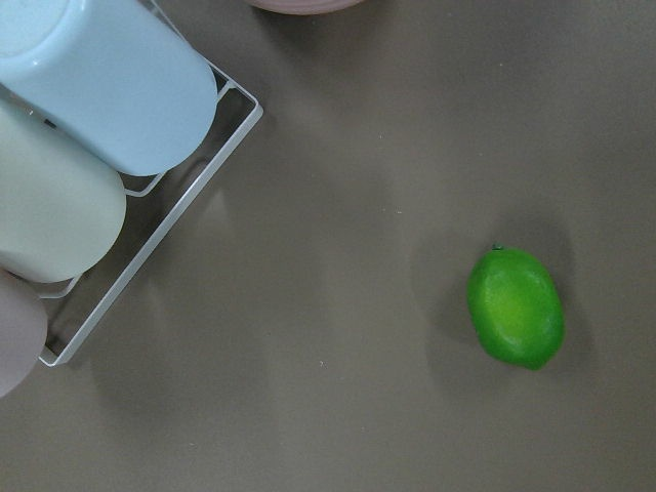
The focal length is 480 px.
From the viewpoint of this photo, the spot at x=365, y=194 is 32.0 cm away.
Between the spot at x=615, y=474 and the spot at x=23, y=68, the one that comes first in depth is the spot at x=23, y=68.
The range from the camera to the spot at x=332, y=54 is 32.9 cm.
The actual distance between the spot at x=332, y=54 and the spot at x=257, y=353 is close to 21.1 cm.
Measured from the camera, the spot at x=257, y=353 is 32.1 cm away.
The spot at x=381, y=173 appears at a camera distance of 32.0 cm.
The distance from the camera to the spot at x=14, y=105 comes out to 19.6 cm.
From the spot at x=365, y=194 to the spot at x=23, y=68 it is 20.2 cm.
